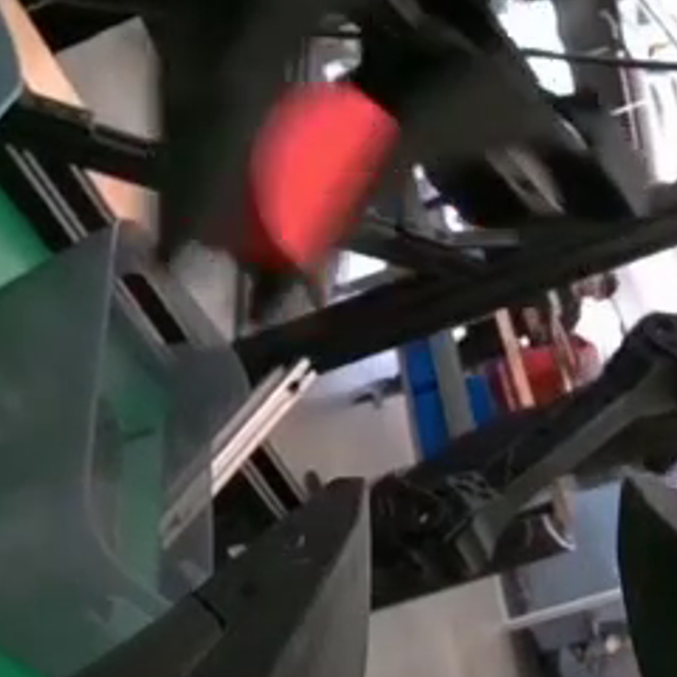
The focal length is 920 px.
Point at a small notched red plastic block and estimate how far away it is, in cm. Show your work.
Position in the image: (328, 133)
Edge pixels: (263, 266), (351, 89)
Apparent size = √((351 − 263)² + (266 − 89)²) = 198 px
Real size ≈ 4.0 cm
Distance from the camera = focal length × real size / apparent size = 920 × 4.0 / 198 = 18.6 cm
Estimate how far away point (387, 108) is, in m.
0.191
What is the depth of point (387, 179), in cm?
19.3
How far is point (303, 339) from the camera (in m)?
0.595
